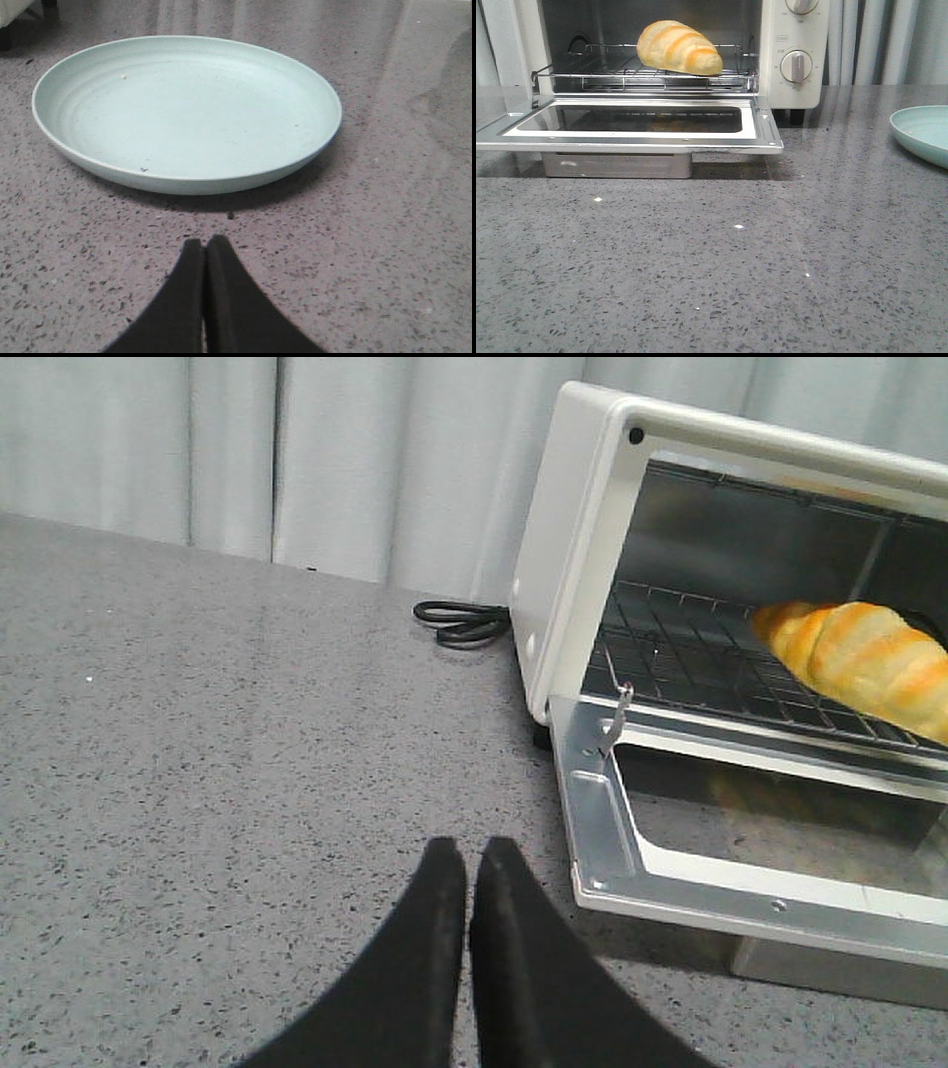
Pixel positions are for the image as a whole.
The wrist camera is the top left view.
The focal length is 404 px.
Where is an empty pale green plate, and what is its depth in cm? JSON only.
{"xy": [187, 109], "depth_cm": 29.8}
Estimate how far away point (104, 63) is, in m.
0.33
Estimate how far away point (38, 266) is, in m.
0.18
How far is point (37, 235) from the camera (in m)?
0.20
